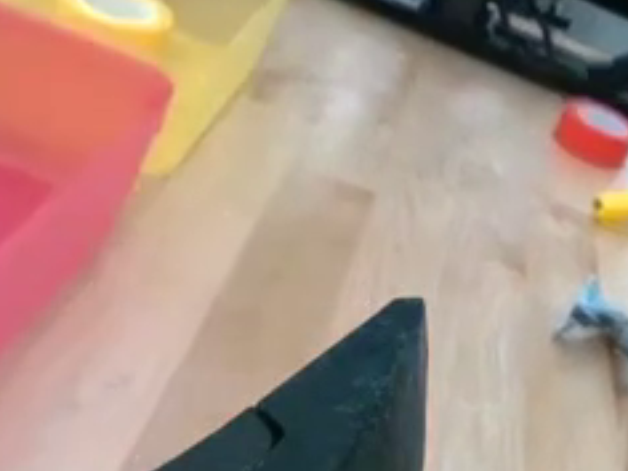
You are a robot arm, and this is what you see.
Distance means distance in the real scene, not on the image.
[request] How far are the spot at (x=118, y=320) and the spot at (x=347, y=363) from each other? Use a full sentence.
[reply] The straight-line distance between the spot at (x=118, y=320) and the spot at (x=347, y=363) is 27 centimeters.
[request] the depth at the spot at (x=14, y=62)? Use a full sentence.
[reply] The camera sees the spot at (x=14, y=62) at a depth of 38 centimeters.
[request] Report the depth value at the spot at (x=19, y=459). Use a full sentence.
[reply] Along the camera's viewing axis, the spot at (x=19, y=459) is 29 centimeters out.
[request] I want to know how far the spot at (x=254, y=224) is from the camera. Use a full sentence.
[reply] Measured from the camera, the spot at (x=254, y=224) is 43 centimeters away.
